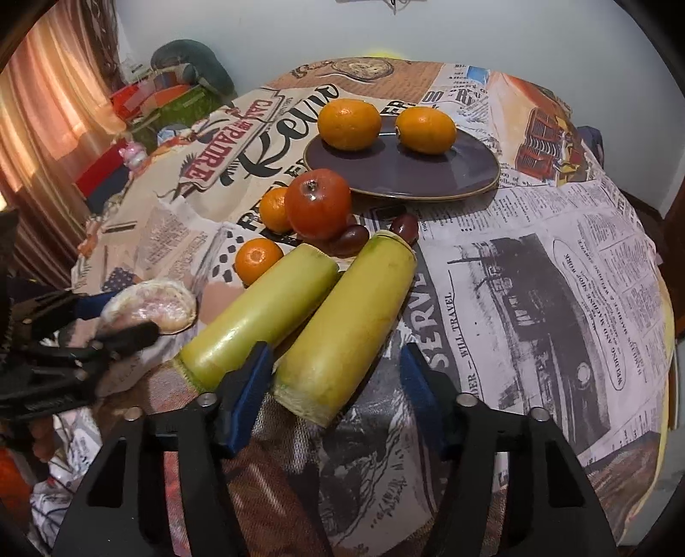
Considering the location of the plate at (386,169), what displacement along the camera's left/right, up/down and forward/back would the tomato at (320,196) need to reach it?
Right 5.9 centimeters, up 5.4 centimeters, forward 7.2 centimeters

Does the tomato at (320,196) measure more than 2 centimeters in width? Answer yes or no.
Yes

